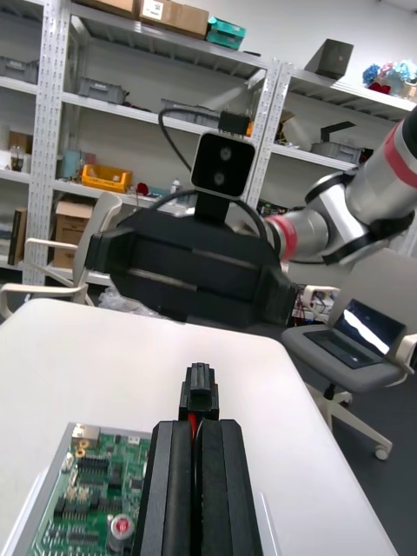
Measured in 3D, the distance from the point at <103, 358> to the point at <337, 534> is 0.52 meters.
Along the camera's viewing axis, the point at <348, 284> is 1.84 meters out.
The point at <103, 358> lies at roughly 0.74 meters from the camera.
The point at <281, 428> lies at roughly 0.65 meters from the camera.
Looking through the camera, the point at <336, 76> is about 2.30 meters away.
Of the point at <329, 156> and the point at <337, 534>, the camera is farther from the point at <329, 156>.
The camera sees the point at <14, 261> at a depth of 2.49 meters.
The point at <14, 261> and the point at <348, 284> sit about 2.28 meters from each other.
